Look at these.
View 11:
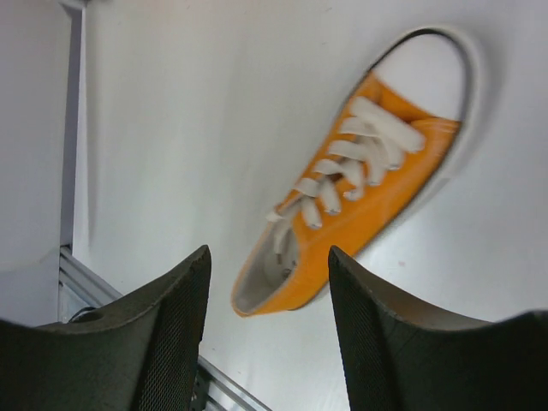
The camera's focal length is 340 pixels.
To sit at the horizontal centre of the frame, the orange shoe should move left.
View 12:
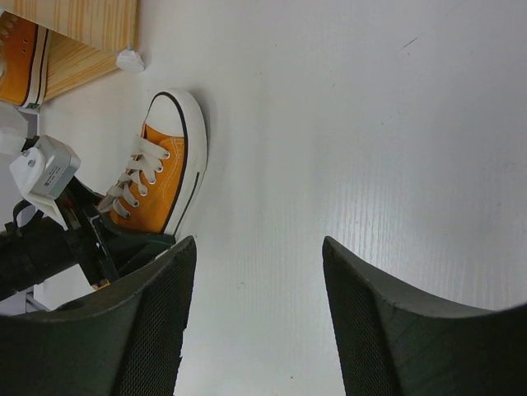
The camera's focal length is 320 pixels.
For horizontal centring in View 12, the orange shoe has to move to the right.
